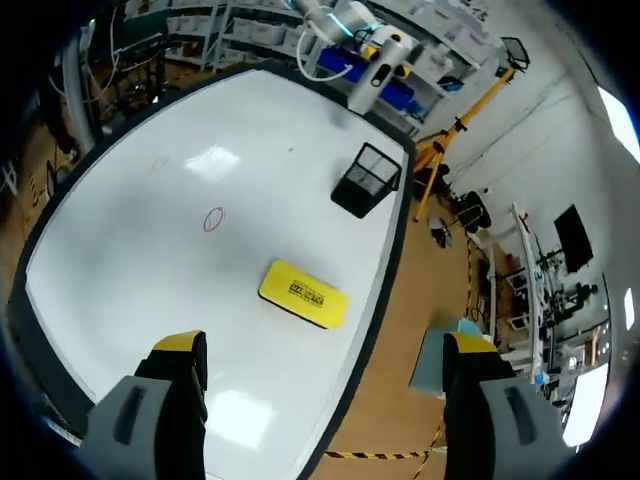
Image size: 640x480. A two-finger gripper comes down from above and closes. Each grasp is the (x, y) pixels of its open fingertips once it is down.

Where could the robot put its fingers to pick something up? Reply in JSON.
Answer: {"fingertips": [[278, 319], [323, 280]]}

